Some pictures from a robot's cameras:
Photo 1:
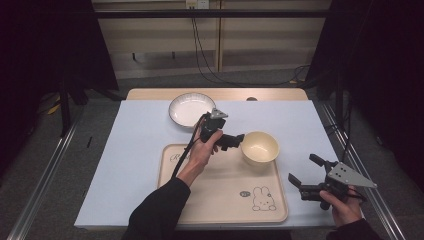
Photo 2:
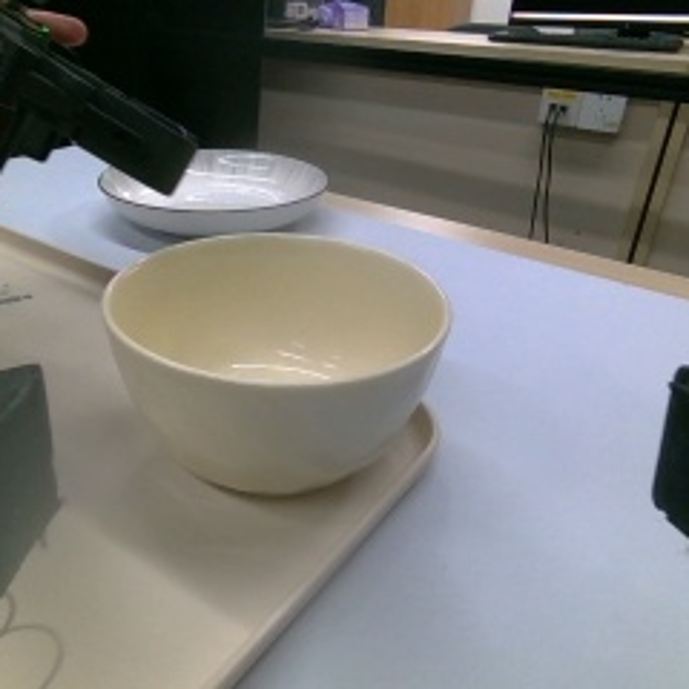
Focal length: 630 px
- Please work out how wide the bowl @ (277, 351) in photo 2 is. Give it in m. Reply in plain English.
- In reality, the bowl @ (277, 351) in photo 2 is 0.102 m wide.
